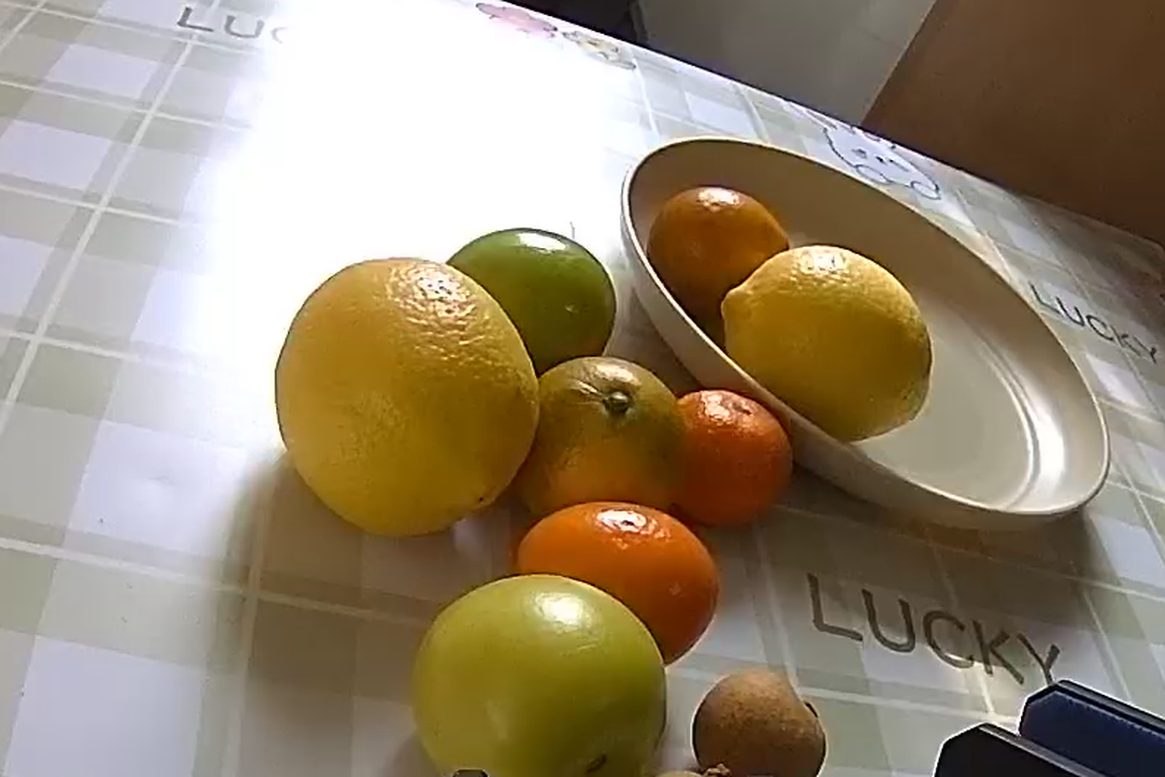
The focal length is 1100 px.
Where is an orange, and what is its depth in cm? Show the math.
Pixel: (628, 551)
Endpoints: (546, 515), (712, 615)
Size in pixels = √((712 - 546)² + (615 - 515)²) = 194 px
True size ≈ 4.0 cm
Depth = focal length × true size / size in pixels = 1100 × 4.0 / 194 = 22.7 cm
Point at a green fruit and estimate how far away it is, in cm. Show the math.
Pixel: (538, 685)
Endpoints: (441, 614), (641, 775)
Size in pixels = √((641 - 441)² + (775 - 614)²) = 257 px
True size ≈ 4.6 cm
Depth = focal length × true size / size in pixels = 1100 × 4.6 / 257 = 19.7 cm
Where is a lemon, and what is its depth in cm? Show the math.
Pixel: (398, 379)
Endpoints: (405, 260), (405, 535)
Size in pixels = 535 - 260 = 275 px
True size ≈ 5.7 cm
Depth = focal length × true size / size in pixels = 1100 × 5.7 / 275 = 22.8 cm
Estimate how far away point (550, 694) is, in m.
0.183
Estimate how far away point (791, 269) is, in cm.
29.6
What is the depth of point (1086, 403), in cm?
38.3
